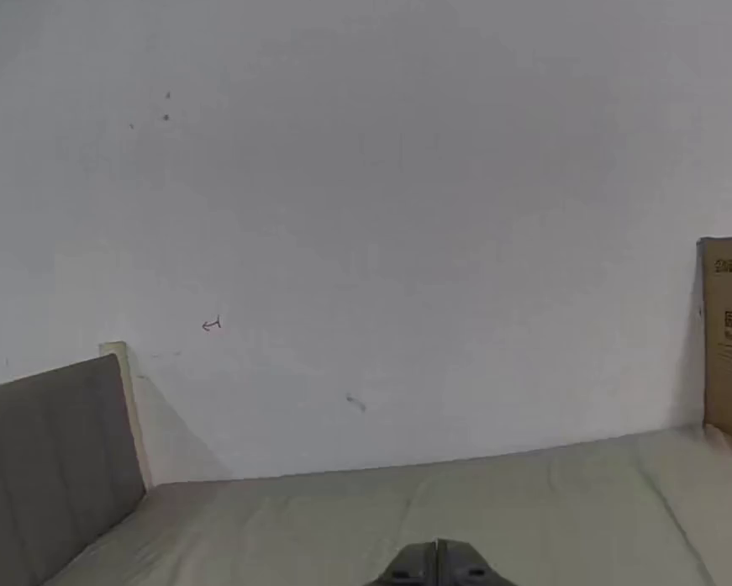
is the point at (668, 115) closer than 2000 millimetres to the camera yes
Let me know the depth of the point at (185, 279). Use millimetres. roughly 1154 millimetres
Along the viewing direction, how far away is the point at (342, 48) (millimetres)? roughly 1115 millimetres
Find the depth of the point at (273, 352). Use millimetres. roughly 1138 millimetres
